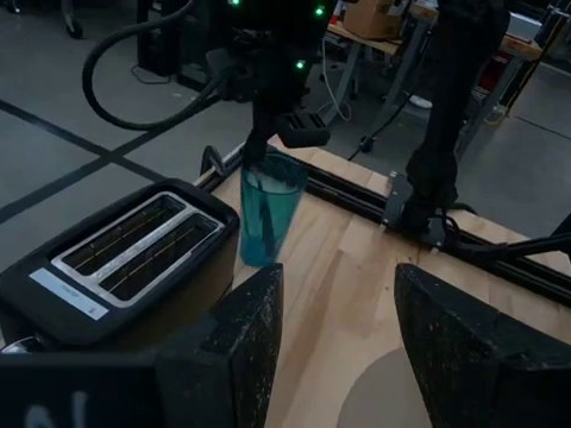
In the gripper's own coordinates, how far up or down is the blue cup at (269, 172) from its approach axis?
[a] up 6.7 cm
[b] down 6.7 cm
b
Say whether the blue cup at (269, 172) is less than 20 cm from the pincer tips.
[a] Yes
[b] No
b
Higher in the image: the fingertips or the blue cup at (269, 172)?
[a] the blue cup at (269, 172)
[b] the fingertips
a
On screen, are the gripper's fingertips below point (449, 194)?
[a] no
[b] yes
b
